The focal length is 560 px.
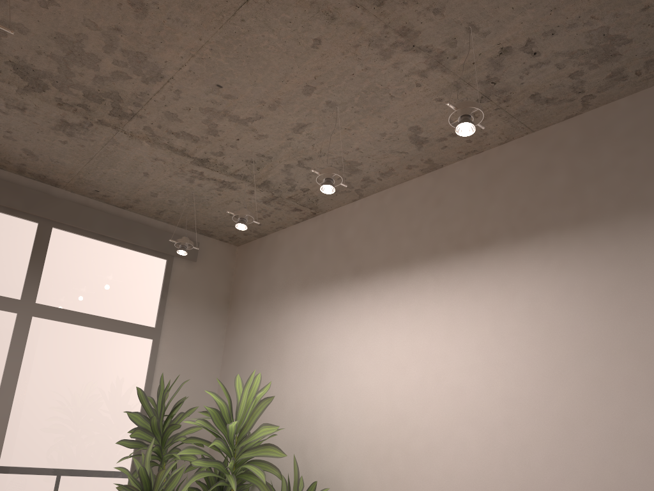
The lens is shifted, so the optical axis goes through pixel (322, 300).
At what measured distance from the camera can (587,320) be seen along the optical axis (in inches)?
97.8

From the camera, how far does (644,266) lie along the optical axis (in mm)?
2346

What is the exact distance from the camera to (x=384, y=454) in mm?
3243

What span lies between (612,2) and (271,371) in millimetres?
3160

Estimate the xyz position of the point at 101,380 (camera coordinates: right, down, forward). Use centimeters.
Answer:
(-170, 61, 433)

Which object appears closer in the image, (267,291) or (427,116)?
(427,116)

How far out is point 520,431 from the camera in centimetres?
262

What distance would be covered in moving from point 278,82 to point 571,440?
6.96ft

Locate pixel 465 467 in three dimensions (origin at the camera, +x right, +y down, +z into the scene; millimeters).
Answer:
(710, 831, 2800)

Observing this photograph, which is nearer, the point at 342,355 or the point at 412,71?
the point at 412,71

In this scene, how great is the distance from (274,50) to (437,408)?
1.95 meters

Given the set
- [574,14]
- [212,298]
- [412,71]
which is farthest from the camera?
[212,298]

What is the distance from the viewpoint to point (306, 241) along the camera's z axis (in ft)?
14.3

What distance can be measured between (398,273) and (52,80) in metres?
2.18

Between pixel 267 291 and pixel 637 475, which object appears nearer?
pixel 637 475

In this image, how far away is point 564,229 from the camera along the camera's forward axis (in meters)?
2.67

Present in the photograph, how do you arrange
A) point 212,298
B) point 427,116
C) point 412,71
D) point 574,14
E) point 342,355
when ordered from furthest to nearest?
point 212,298 → point 342,355 → point 427,116 → point 412,71 → point 574,14

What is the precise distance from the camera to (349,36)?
2.38 m

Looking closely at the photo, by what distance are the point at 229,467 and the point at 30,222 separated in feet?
8.04

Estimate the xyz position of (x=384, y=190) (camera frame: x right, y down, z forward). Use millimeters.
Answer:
(411, -738, 3782)

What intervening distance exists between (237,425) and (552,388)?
5.58 ft

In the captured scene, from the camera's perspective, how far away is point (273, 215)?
4.43 meters

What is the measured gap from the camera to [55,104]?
10.3 feet
